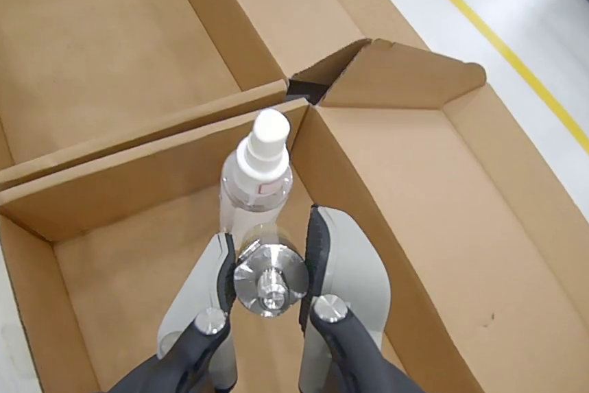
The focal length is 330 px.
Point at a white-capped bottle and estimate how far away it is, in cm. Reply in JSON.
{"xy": [255, 179], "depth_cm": 16.3}
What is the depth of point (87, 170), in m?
0.199
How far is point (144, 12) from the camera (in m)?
0.328
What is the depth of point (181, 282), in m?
0.251
